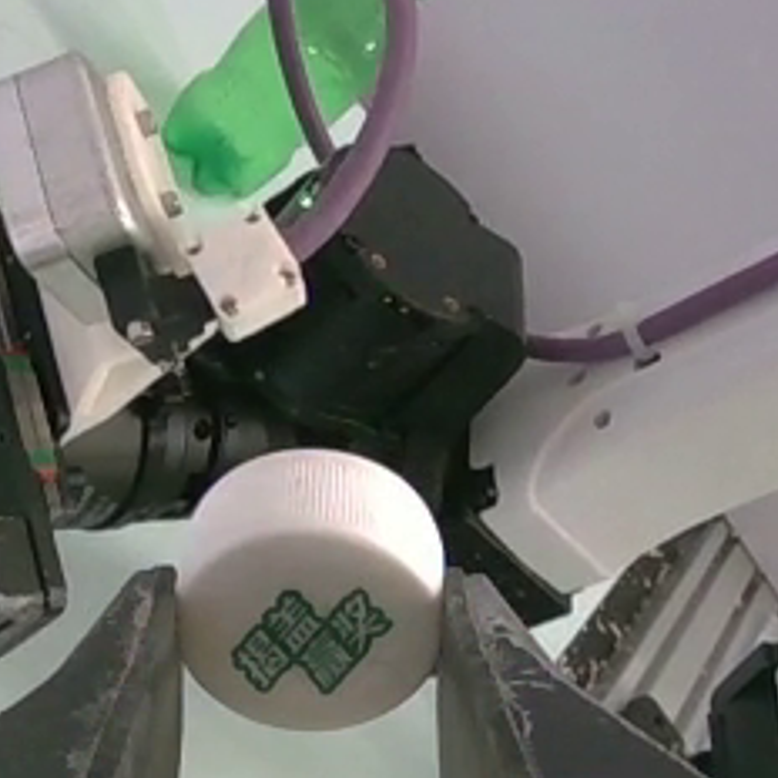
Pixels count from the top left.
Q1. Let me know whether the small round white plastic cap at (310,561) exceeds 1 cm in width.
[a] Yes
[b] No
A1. [a]

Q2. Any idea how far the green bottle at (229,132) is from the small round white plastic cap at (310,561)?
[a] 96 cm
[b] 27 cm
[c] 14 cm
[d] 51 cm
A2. [d]

